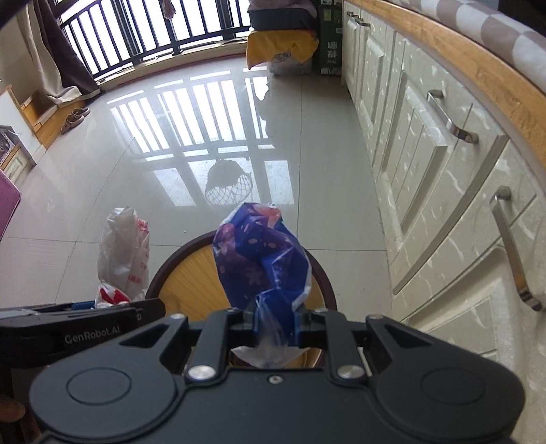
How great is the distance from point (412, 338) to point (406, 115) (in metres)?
0.42

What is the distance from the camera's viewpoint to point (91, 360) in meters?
0.05

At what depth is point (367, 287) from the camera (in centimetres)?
55.2

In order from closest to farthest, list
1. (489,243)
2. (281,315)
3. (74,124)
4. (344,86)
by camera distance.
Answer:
(281,315) → (489,243) → (344,86) → (74,124)

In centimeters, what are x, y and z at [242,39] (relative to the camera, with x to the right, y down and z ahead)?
(-27.0, -143.8, 143.4)

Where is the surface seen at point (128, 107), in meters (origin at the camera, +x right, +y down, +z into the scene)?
(-0.970, -0.835, 1.275)

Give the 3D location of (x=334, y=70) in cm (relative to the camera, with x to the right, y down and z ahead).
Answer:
(28.7, -86.2, 109.7)

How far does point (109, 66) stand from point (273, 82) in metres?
1.70

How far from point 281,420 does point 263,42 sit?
1.33 metres

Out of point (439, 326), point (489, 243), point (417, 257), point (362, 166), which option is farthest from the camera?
point (362, 166)

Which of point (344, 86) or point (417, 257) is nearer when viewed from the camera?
point (417, 257)

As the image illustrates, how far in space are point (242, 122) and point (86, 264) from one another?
0.80 meters

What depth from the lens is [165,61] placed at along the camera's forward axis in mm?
1504

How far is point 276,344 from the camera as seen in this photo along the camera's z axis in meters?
0.11

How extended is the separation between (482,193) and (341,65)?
48.18 inches

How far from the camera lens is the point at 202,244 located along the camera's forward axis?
1.135 ft

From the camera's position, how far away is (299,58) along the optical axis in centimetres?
101.4

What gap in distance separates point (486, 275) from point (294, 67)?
1297 millimetres

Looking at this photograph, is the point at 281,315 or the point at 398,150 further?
the point at 398,150

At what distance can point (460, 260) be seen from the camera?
0.742 ft

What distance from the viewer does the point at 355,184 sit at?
718mm

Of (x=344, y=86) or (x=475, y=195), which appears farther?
(x=344, y=86)

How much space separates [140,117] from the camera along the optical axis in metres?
1.15
